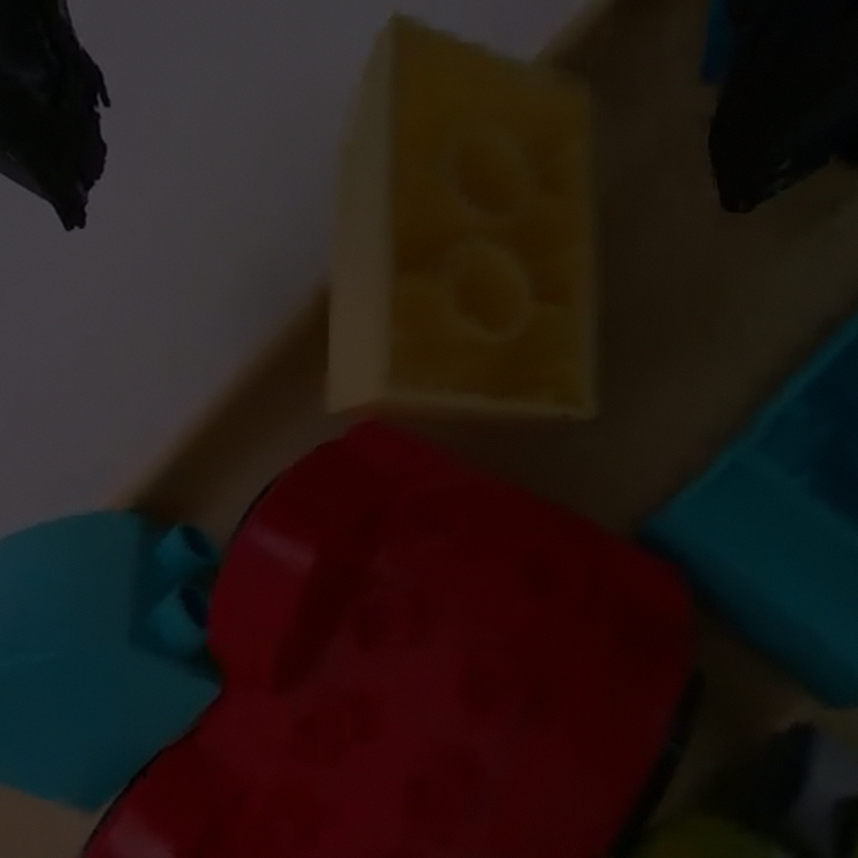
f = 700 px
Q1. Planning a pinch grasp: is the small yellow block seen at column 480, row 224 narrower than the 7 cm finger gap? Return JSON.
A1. {"result": true}

